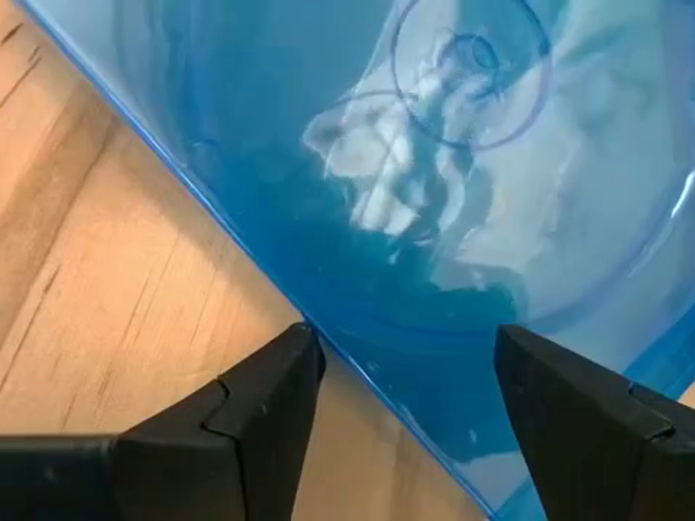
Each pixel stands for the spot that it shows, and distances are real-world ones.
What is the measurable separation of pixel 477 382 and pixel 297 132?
0.254 ft

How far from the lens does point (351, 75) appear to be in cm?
11.0

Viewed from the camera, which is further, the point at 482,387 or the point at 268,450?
the point at 482,387

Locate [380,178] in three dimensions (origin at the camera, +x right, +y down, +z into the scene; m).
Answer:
(0.008, -0.020, 0.112)

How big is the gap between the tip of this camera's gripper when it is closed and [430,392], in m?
0.017

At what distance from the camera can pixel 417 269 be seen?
115mm

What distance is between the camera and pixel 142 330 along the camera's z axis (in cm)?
9.8

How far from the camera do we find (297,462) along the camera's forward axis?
0.086m

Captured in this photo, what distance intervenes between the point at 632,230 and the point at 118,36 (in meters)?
0.144

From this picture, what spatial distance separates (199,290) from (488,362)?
0.074 metres

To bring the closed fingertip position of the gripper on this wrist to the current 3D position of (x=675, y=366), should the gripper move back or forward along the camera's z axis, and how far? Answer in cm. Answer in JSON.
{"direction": "forward", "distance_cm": 3.4}

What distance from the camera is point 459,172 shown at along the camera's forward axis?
0.390 feet

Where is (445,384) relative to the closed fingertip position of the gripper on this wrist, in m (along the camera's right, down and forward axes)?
(0.008, 0.012, 0.010)

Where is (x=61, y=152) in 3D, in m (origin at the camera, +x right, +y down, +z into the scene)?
(-0.060, -0.023, 0.103)

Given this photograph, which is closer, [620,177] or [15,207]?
[15,207]

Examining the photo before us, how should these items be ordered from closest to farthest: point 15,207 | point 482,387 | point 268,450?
point 268,450, point 15,207, point 482,387

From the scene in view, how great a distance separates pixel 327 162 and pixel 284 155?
0.033ft

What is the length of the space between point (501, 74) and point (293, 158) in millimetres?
61

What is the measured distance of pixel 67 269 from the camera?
0.097 meters

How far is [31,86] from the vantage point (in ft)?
0.336

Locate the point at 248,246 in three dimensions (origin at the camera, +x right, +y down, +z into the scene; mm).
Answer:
(-22, -3, 109)

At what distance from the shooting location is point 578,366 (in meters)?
0.079

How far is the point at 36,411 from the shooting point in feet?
0.284

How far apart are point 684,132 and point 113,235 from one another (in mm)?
166

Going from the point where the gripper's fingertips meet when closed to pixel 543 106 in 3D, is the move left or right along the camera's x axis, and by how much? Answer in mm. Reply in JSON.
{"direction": "right", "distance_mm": 38}

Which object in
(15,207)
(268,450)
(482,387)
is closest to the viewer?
(268,450)
